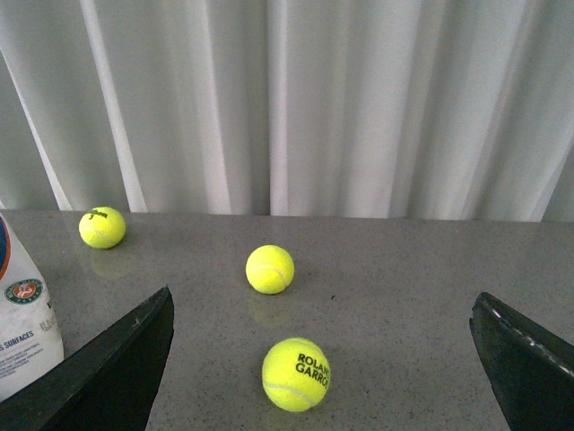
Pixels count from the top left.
**Question:** To crop this photo so the ball at pixel (296, 373) is cut out but the round logo at pixel (22, 292) stays in, which side should be trimmed: left or right?
**Answer:** right

**Question:** Horizontally speaking, is the ball at pixel (296, 373) between the round logo at pixel (22, 292) and the right edge of the image?
**Answer:** yes

